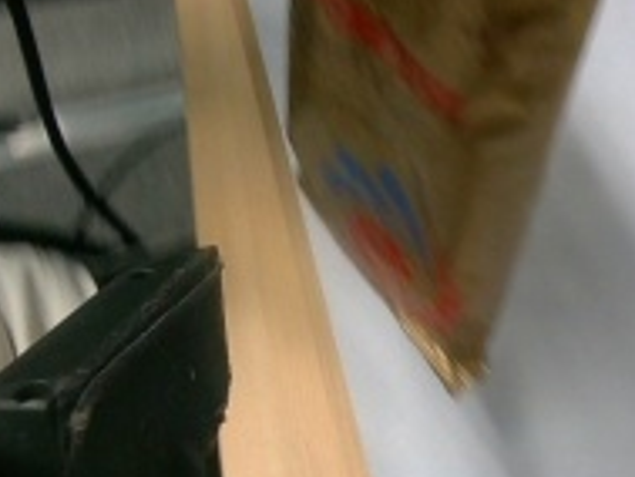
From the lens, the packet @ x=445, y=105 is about 148 millimetres away.
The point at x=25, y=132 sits 1472 millimetres from the camera.
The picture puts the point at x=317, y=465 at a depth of 286 millimetres.
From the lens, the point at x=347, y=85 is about 185 millimetres away.
